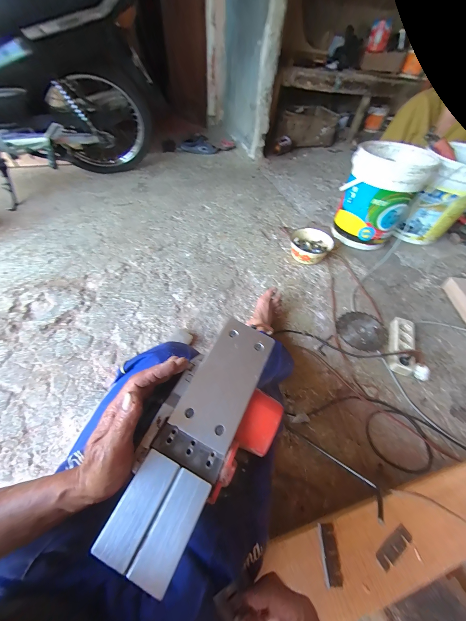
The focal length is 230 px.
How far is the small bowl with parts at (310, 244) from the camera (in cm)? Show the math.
Endpoints: (290, 245), (334, 245)
True size ~ 19.9 cm
Size in the image = 334 - 290 = 44 px
Depth = focal length * true size / size in the image = 230 * 19.9 / 44 = 104.0 cm
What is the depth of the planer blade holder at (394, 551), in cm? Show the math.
Endpoints: (407, 529), (379, 565)
True size ~ 8.4 cm
Size in the image = sqrt((407 - 379)**2 + (565 - 529)**2) = 46 px
Depth = focal length * true size / size in the image = 230 * 8.4 / 46 = 42.0 cm
